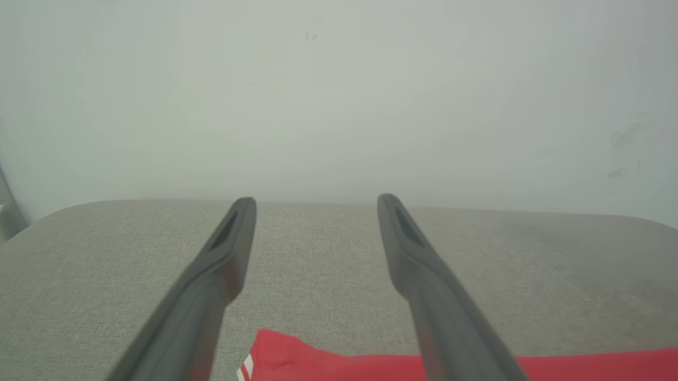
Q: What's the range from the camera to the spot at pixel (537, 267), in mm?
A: 390 millimeters, roughly.
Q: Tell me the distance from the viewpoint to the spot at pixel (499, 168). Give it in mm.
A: It's roughly 706 millimeters from the lens.
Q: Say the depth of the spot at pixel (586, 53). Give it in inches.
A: The spot at pixel (586, 53) sits about 23.9 inches away.
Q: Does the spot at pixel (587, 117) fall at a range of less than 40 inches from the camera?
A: yep
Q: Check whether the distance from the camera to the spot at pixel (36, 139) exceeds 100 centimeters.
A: nope
